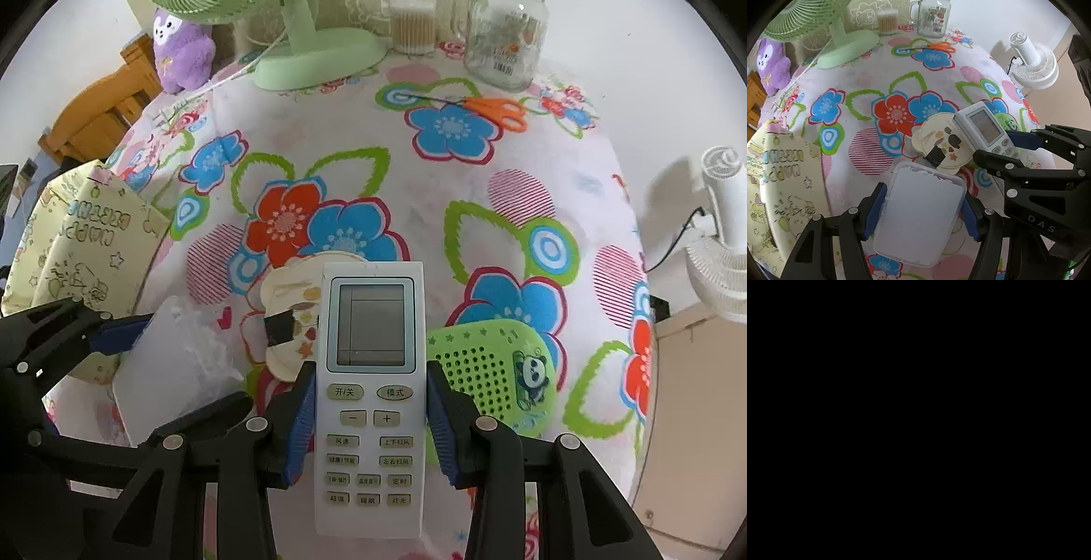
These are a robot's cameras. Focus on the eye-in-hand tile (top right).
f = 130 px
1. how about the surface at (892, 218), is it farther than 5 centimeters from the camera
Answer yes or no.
Yes
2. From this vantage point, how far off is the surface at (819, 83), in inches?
7.3 inches
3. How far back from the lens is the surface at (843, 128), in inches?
6.3 inches
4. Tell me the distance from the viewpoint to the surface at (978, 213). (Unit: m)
0.071 meters
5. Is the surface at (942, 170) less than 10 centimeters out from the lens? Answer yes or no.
No
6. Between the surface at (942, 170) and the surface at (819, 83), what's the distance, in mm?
281 millimeters
